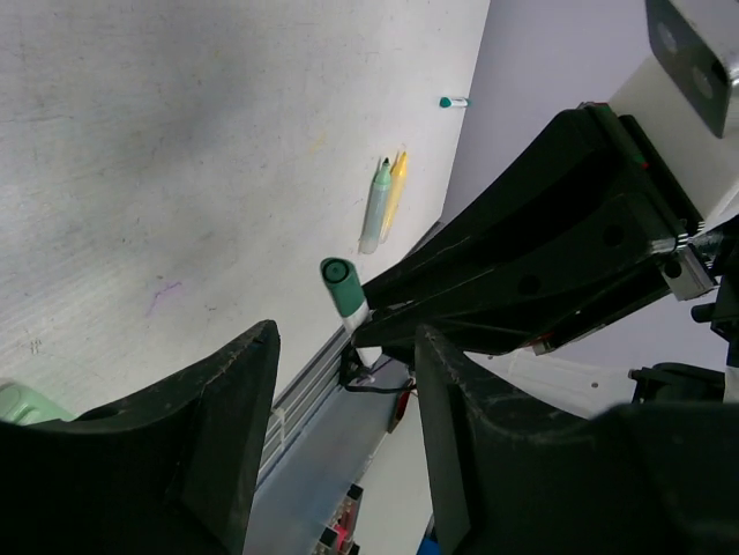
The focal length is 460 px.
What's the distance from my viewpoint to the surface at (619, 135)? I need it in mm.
The camera is 155 mm from the surface at (619, 135).

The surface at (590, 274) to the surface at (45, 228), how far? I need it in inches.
About 7.9 in apart.

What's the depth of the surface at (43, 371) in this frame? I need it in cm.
It's roughly 19.6 cm from the lens.

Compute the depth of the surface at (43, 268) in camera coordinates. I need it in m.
Around 0.179 m.

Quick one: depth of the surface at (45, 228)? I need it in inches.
It's roughly 6.9 in from the lens.

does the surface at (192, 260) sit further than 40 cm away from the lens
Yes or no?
no

